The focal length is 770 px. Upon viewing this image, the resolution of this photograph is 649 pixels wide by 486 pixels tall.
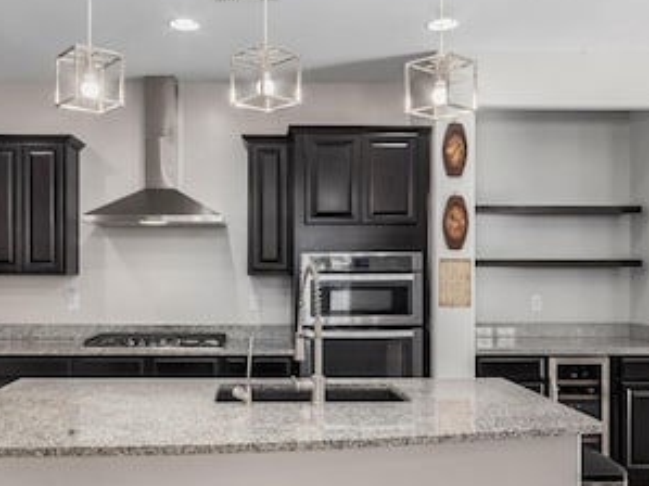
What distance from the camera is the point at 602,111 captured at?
5352mm

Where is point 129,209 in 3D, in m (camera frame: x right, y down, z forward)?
(-1.27, -0.22, 4.92)

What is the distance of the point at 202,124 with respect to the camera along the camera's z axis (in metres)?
5.44

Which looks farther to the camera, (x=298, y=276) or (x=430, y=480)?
(x=298, y=276)

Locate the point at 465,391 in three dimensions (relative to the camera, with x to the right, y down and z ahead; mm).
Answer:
(544, 581, 3044)

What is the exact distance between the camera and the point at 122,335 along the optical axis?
5.13m

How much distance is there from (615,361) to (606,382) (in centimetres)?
14

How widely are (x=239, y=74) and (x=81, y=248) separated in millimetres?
1644

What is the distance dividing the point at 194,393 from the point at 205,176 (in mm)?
2735

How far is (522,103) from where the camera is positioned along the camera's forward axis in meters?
4.83

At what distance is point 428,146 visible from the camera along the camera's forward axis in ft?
16.5

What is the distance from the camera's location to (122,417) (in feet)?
8.17

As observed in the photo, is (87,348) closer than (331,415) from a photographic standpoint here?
No

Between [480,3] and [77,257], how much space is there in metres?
3.04

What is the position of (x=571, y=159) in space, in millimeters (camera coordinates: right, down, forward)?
(1724, -584, 5575)

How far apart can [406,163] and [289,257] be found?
98 centimetres

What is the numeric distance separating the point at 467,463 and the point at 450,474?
0.23 feet

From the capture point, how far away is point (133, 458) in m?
2.48

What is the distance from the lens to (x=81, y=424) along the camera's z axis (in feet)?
7.82

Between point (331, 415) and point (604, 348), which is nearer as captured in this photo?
point (331, 415)

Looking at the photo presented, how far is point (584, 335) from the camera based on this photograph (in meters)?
5.49
